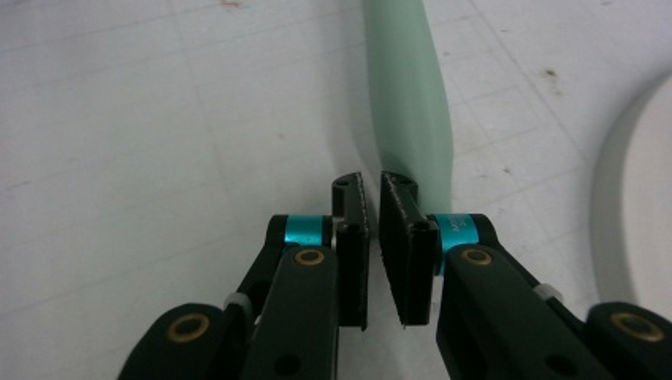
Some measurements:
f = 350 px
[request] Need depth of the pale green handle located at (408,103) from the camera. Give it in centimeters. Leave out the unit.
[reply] 10.8
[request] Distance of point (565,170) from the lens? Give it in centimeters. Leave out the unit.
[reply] 12.6
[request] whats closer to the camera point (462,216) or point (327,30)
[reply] point (462,216)
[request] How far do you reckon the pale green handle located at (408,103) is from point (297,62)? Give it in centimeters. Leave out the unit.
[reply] 5.3
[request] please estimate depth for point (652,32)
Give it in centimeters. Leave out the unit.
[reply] 15.6
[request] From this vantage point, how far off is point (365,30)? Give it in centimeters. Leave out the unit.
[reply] 14.4
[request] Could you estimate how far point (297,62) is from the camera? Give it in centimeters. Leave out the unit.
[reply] 13.6
